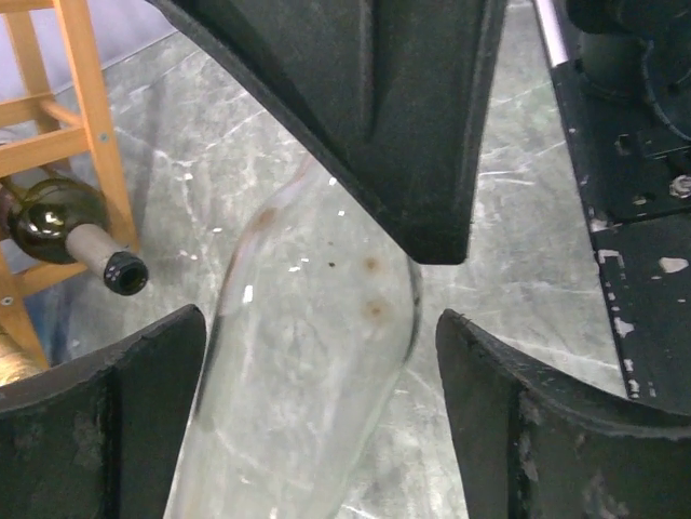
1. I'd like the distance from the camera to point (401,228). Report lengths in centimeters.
10.4
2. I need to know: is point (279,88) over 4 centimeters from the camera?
Yes
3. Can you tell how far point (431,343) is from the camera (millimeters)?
295
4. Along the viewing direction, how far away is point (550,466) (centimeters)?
7.1
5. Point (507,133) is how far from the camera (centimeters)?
31.3
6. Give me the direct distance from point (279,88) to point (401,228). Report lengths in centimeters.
3.9
